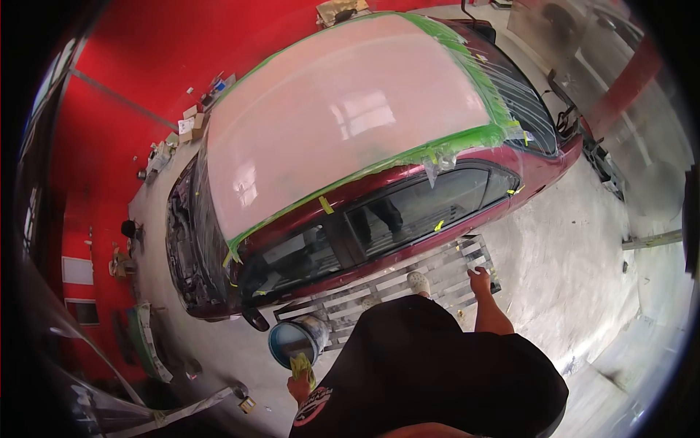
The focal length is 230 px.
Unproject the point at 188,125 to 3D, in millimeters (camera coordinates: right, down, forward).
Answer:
(-3265, -1920, 3167)

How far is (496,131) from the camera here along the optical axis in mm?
725

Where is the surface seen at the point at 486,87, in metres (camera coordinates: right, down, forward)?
(0.590, -0.617, 0.753)

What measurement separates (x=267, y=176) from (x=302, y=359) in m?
0.847

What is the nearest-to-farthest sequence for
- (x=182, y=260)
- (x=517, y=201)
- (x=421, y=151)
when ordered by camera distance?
(x=421, y=151) < (x=517, y=201) < (x=182, y=260)

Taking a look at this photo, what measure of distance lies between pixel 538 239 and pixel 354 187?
7.523 feet

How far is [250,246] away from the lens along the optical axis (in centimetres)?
93.5

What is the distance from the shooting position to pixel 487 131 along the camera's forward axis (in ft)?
2.337

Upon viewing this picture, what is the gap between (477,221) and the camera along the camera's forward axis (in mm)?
1196

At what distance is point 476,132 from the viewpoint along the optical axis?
715mm

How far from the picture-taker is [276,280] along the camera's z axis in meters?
1.618

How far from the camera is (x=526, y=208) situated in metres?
1.931

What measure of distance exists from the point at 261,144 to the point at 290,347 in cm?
119.5

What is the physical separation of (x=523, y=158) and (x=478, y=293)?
2.433 feet

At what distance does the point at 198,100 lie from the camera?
9.668 ft

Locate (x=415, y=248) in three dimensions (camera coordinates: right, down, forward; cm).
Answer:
(37.4, 16.0, 138.3)

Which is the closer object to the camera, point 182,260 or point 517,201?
point 517,201

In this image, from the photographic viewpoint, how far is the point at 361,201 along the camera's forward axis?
2.700 ft

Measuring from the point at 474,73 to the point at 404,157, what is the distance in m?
0.595

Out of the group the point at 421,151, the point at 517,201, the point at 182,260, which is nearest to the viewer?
the point at 421,151

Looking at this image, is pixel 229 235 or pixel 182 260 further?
pixel 182 260

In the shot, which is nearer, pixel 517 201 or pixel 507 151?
pixel 507 151

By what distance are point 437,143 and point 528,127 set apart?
1.963 feet
